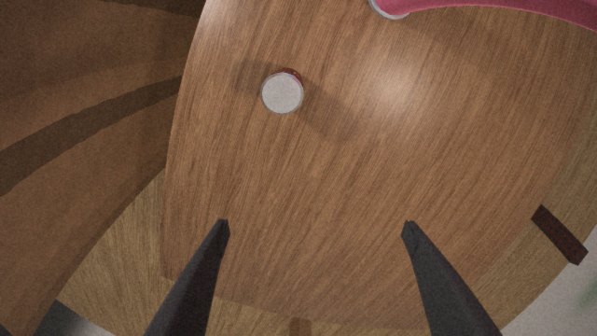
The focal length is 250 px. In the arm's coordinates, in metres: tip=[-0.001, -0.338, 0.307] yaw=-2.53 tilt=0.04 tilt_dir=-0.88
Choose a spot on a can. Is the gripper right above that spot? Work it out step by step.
Can: at (282, 91)
Going straight down, the gripper lands at: (305, 90)
Error right in the image ≈ -0.035 m
Error up in the image ≈ 0.017 m
Image right, in the arm's axes = (cos(yaw), sin(yaw)) = (cos(-2.53), sin(-2.53)) = (-0.819, -0.574)
Image up, in the arm's axes = (-sin(yaw), cos(yaw)) = (0.574, -0.819)
Move = error right · image right + error up · image up = -0.035 · (-0.819, -0.574) + 0.017 · (0.574, -0.819) = (0.038, 0.006) m
Goal = tip + move = (-0.001, -0.338) + (0.038, 0.006) = (0.037, -0.332) m
Length of the move = √(0.038² + 0.006²) = 0.038 m
Lined up (within 0.02 m)? 0.038 ≥ 0.02, so no
